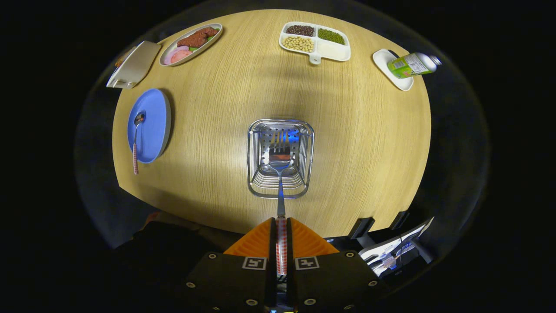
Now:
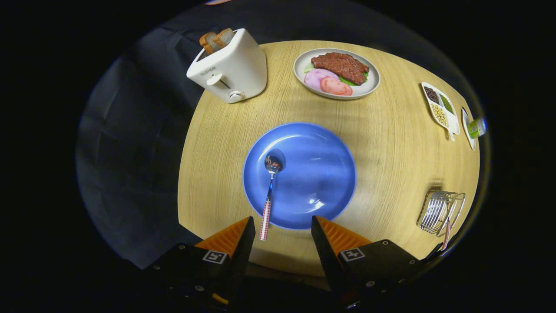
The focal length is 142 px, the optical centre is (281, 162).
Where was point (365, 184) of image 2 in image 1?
[185, 120]
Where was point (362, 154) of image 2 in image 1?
[185, 97]
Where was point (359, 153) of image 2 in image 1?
[183, 97]
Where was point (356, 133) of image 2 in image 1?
[183, 84]
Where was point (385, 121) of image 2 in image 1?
[210, 65]
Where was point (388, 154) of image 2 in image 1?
[205, 91]
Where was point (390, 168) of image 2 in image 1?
[206, 102]
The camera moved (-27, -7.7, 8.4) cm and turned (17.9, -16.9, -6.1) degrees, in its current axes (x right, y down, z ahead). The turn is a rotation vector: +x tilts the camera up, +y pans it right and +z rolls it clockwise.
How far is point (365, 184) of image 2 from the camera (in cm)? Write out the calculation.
Same point in image 1: (185, 120)
Lens distortion: too large to triangulate
Depth by eye ≈ 22.8 cm
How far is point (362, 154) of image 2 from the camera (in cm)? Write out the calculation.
Same point in image 1: (185, 97)
Lens distortion: too large to triangulate
Depth by eye ≈ 23.5 cm
